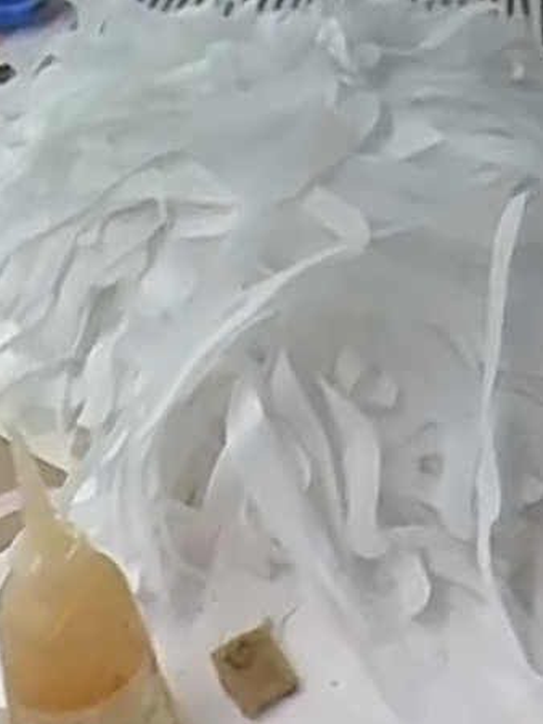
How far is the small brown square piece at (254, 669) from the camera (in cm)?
55.4
